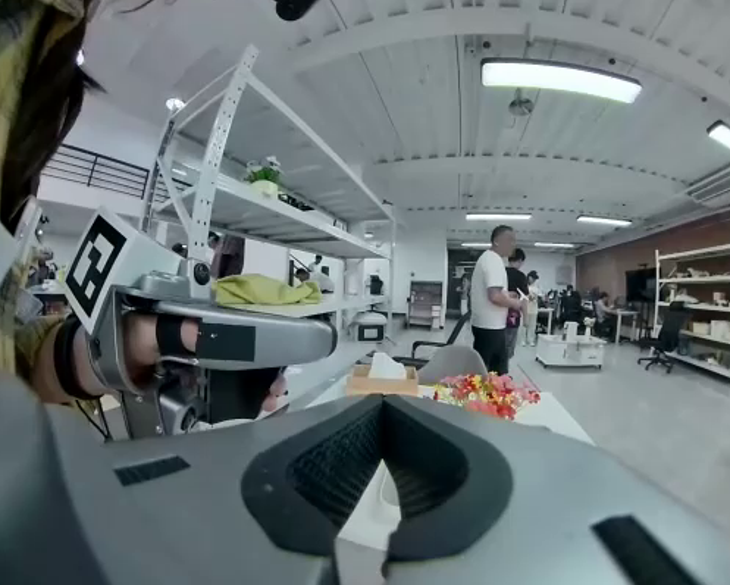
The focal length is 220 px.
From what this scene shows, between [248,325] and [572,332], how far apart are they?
395.5 cm

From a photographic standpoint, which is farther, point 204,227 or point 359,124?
point 359,124

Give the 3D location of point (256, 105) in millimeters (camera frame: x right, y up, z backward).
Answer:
(-467, 777, -719)

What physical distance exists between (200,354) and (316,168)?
1481 mm

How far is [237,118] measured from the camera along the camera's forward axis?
2.602ft

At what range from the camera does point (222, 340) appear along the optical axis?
0.102 meters

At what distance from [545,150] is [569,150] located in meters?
0.312

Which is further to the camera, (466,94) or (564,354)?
(564,354)

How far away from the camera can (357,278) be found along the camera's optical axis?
8.445 ft

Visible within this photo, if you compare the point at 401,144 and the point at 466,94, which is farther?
the point at 401,144

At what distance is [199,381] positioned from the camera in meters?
0.123

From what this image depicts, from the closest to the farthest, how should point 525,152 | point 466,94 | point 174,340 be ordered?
point 174,340 < point 466,94 < point 525,152

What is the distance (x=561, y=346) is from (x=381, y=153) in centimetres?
376.4

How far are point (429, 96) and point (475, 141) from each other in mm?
929

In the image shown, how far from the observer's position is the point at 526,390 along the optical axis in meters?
0.345

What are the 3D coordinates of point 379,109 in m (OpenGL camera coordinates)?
(0.125, 1.875, -1.892)

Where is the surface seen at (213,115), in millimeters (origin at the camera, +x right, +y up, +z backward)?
(-701, 795, -745)

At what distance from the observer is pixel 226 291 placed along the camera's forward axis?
915 millimetres

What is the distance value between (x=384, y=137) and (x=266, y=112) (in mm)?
2052

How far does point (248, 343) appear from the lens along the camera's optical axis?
107mm

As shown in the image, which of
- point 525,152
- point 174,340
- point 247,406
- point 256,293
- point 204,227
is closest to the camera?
point 174,340

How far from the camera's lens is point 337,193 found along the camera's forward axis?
173.0cm

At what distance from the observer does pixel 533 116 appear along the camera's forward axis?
1.528 meters
